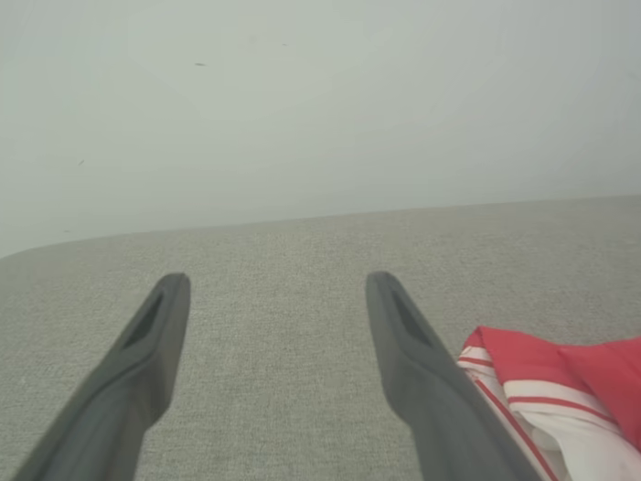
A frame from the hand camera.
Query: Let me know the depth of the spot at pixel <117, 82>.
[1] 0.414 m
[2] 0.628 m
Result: 2
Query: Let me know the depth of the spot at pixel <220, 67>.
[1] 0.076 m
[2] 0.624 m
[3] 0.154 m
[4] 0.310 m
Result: 2
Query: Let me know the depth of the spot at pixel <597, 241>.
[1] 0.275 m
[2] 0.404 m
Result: 2
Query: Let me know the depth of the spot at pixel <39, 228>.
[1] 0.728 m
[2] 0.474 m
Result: 1
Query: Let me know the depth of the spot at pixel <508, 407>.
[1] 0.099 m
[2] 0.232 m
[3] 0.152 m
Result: 2
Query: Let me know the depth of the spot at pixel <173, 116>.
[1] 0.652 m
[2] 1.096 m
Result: 1
